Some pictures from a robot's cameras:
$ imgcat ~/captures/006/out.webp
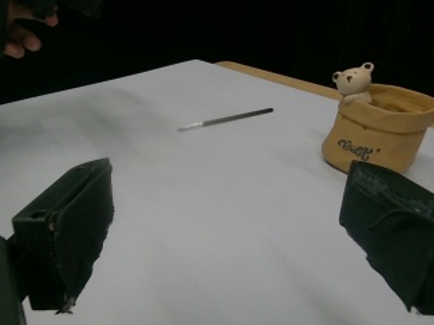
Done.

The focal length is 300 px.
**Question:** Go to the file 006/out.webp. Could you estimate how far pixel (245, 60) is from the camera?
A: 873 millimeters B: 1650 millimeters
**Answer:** B: 1650 millimeters

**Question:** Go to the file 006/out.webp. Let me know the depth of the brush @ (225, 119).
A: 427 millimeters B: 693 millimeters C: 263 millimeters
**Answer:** A: 427 millimeters

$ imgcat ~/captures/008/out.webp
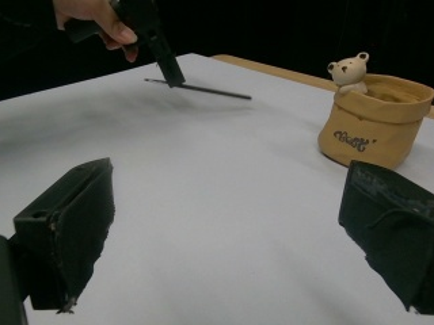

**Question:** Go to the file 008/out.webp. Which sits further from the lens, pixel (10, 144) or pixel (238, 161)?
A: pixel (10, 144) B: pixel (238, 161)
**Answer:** A: pixel (10, 144)

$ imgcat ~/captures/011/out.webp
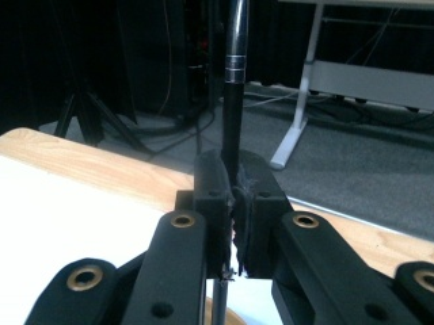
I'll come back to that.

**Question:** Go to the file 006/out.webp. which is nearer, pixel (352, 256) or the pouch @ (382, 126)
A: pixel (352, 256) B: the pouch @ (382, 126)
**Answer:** A: pixel (352, 256)

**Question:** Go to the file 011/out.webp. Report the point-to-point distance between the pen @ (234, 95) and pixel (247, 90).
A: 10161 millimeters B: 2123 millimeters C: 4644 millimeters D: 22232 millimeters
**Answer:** B: 2123 millimeters

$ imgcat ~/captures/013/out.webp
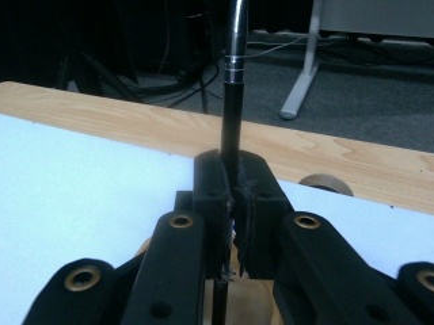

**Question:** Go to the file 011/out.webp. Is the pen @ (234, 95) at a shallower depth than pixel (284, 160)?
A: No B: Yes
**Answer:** B: Yes

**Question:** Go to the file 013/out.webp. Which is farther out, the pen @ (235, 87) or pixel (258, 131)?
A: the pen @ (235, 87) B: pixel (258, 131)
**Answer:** B: pixel (258, 131)

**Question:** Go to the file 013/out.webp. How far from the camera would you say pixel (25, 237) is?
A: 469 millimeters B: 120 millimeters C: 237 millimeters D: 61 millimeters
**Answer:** C: 237 millimeters

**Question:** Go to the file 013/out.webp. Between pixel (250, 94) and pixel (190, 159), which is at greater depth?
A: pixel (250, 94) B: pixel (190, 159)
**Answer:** A: pixel (250, 94)

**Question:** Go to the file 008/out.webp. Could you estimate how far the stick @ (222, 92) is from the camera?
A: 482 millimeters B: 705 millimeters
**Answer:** A: 482 millimeters

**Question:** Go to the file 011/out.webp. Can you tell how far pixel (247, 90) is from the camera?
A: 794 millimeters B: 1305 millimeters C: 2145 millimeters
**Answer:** C: 2145 millimeters

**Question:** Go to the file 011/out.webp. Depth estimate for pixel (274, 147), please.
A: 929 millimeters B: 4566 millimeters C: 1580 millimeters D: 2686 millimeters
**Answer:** C: 1580 millimeters

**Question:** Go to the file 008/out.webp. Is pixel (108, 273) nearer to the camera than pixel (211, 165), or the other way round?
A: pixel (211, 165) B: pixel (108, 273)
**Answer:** B: pixel (108, 273)

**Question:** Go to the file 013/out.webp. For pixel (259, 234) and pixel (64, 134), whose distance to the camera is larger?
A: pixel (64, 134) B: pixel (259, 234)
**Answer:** A: pixel (64, 134)

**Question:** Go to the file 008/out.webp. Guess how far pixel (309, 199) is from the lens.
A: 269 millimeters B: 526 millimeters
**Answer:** A: 269 millimeters

